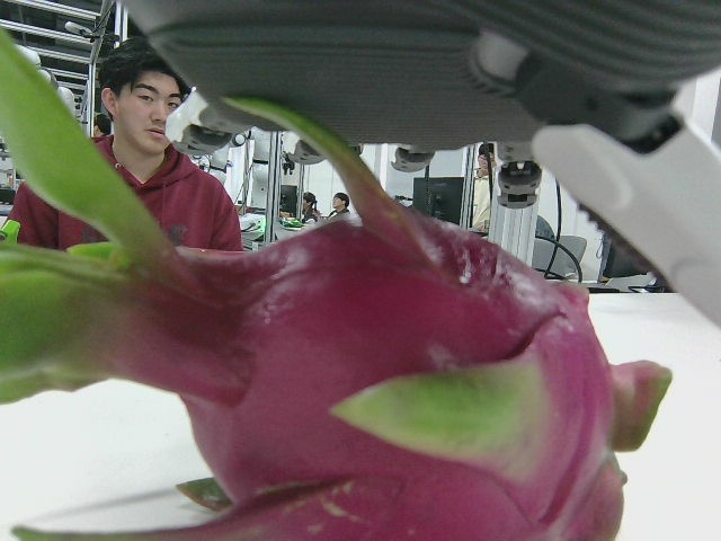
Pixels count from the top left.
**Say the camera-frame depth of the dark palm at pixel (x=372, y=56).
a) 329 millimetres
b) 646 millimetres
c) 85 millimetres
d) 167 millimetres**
c

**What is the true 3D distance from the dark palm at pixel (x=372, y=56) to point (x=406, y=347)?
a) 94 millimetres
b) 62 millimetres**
b

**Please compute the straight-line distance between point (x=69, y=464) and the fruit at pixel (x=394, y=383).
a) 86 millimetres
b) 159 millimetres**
b

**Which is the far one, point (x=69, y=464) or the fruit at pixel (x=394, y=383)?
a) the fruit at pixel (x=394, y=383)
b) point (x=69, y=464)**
b

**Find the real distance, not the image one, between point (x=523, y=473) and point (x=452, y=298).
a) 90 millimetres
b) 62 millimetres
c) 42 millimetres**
c

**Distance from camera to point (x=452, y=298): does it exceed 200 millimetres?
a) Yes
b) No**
b

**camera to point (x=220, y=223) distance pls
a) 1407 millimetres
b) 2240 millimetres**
a

